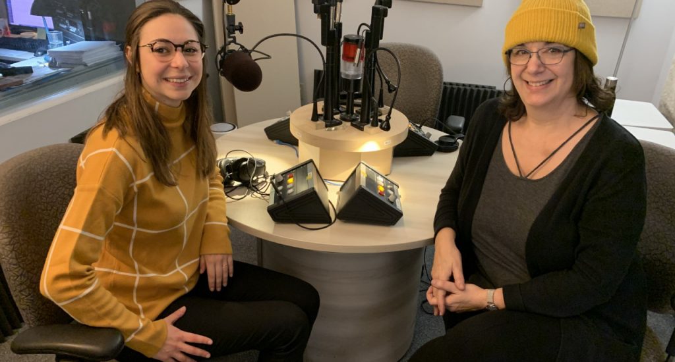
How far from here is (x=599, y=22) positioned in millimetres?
2920

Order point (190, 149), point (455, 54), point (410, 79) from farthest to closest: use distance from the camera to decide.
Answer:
point (455, 54)
point (410, 79)
point (190, 149)

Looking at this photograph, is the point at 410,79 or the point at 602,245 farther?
the point at 410,79

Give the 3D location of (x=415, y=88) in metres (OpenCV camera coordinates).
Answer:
(0.39, -0.46, 2.38)

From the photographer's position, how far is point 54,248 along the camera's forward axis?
99 centimetres

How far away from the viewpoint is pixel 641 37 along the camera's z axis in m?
2.90

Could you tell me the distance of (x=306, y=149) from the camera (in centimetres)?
163

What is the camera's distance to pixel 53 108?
1965 mm

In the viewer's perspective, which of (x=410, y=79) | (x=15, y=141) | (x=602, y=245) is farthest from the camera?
(x=410, y=79)

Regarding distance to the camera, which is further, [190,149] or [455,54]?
[455,54]

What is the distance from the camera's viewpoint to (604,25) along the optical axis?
2922 millimetres

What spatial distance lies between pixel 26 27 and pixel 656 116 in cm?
289

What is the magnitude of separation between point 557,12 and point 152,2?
96cm

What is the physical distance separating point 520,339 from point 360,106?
986mm

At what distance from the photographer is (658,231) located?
4.25ft

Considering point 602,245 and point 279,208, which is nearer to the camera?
point 602,245

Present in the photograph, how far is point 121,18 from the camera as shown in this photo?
254cm

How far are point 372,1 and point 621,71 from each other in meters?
1.64

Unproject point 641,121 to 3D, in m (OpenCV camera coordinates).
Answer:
(1.42, -0.28, 2.25)

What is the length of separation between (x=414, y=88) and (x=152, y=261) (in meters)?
1.57

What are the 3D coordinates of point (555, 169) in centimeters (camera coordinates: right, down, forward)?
(55, -3, 121)

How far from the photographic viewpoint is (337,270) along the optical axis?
1.56 metres

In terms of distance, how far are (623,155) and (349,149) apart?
0.74 meters
